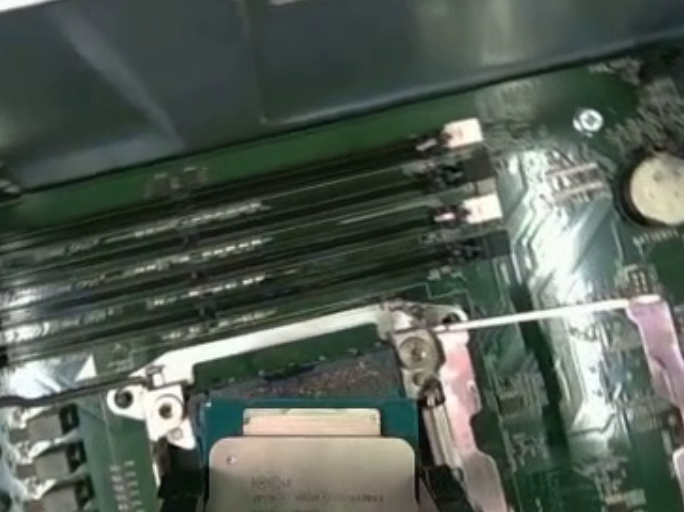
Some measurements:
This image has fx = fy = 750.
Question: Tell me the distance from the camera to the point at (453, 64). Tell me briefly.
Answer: 19 centimeters.

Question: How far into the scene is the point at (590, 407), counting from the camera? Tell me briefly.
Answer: Around 22 centimeters.

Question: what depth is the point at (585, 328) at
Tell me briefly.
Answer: Roughly 22 centimeters from the viewpoint.

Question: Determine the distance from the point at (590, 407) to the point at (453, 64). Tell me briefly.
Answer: Roughly 10 centimeters.

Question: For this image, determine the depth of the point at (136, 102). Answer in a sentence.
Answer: I'd estimate 15 centimeters.

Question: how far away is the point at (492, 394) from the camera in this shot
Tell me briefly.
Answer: Around 22 centimeters.

